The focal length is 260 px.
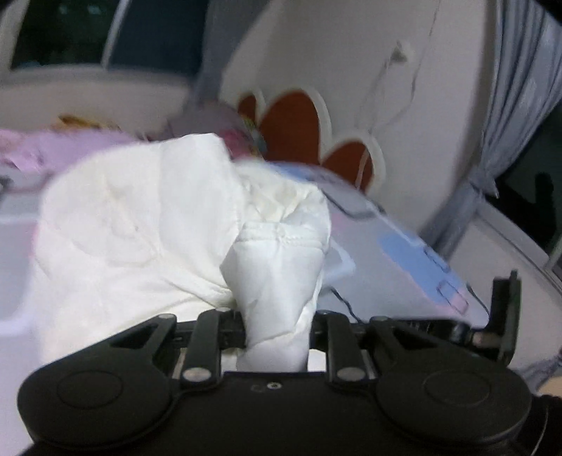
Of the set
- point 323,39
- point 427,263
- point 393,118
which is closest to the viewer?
point 427,263

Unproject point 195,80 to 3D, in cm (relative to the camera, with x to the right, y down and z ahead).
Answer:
(-63.1, -122.0, 172.7)

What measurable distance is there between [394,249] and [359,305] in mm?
321

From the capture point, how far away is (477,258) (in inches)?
35.49

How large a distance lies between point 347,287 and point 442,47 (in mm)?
1268

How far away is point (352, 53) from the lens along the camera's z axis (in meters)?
1.221

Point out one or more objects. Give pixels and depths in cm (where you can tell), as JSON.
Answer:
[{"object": "white garment", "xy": [147, 239]}, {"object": "headboard", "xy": [299, 119], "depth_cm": 151.6}, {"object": "bed", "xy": [403, 253], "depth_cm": 68.1}]

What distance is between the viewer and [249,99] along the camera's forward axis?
1.881 metres

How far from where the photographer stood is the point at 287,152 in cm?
162.1

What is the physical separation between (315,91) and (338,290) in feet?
4.470

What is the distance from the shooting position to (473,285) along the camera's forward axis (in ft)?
2.999

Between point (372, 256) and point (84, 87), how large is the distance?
2022 mm

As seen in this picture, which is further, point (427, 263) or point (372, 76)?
point (372, 76)

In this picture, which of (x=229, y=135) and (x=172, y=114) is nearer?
(x=229, y=135)

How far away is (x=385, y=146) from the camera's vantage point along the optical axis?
1.189 metres

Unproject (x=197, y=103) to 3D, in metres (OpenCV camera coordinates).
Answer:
(-0.609, -1.039, 1.796)

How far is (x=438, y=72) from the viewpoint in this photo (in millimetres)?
887

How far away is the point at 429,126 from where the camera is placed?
99.2 cm
